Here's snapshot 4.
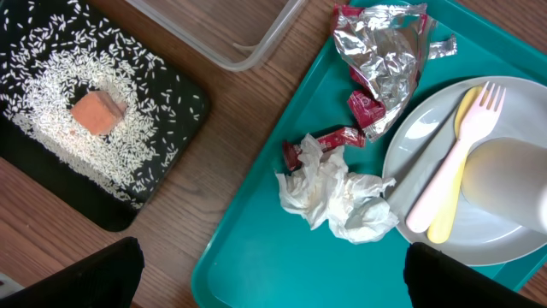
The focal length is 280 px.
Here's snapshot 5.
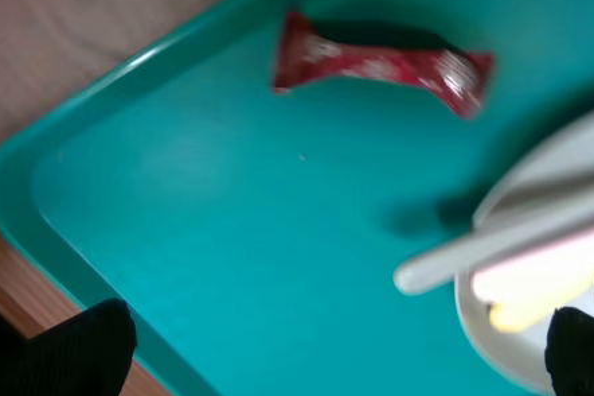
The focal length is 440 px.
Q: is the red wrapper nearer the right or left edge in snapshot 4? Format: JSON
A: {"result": "right"}
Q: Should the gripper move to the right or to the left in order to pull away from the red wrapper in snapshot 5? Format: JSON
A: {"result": "left"}
